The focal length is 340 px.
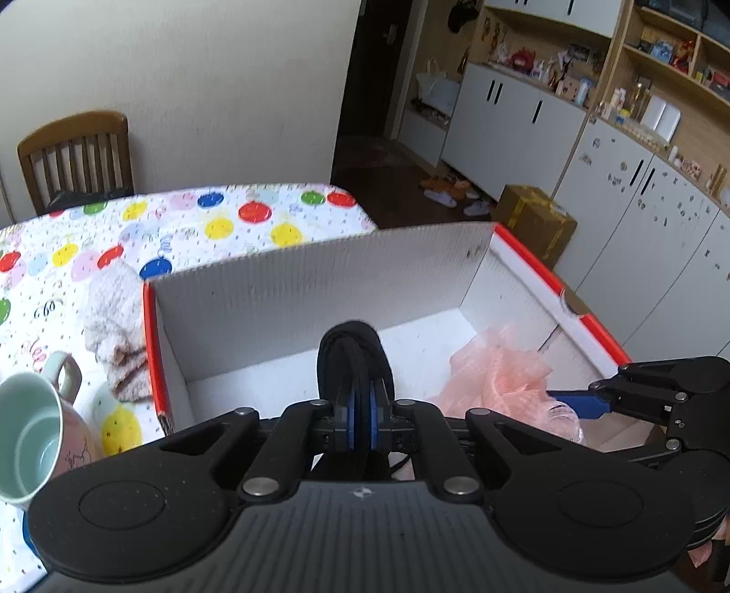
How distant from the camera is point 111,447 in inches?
7.23

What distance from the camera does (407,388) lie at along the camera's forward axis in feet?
0.90

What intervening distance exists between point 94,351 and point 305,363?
18.5cm

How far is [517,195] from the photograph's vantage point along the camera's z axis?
1503mm

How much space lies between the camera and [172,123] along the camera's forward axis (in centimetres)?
84.7

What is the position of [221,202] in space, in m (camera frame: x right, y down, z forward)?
(-0.187, -0.136, 0.417)

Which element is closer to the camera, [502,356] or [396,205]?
[502,356]

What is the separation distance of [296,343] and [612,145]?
5.688 ft

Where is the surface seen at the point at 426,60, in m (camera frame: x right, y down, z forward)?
(0.536, -2.006, 2.263)

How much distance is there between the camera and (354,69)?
7.482ft

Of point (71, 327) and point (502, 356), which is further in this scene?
point (71, 327)

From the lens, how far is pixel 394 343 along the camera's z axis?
304 mm

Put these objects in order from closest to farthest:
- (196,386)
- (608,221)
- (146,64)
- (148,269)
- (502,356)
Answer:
(502,356), (196,386), (148,269), (146,64), (608,221)

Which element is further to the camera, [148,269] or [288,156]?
[288,156]

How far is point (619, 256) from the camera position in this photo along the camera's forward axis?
4.233ft

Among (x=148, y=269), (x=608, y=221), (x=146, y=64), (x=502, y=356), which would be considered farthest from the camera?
(x=608, y=221)

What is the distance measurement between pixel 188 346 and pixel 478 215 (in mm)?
2188

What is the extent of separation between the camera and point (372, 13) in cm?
195.9

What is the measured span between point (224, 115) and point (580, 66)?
202.4cm

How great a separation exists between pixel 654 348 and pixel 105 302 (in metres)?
1.87

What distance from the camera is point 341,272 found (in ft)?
0.78

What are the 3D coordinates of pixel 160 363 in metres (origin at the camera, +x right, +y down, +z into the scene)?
(-0.094, 0.028, 0.139)

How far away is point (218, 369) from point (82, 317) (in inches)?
6.63
